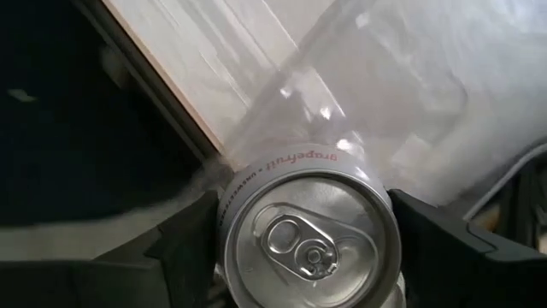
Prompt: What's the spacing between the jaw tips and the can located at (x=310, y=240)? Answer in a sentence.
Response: The separation between the fingertips and the can located at (x=310, y=240) measures 1.0 in.

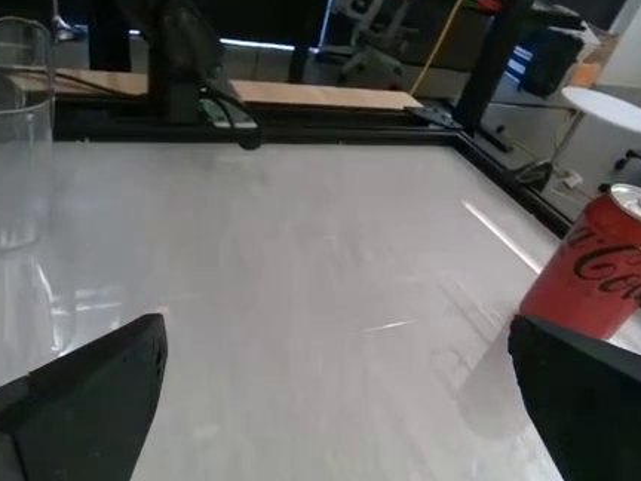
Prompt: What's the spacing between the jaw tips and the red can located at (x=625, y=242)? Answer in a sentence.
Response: The separation between the fingertips and the red can located at (x=625, y=242) measures 10.8 in.

